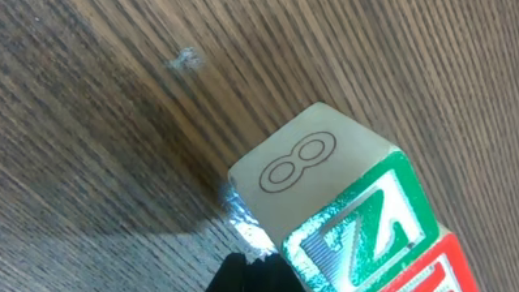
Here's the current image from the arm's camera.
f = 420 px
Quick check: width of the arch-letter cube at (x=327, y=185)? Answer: 1.1 in
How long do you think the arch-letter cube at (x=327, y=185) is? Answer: 1.6 in
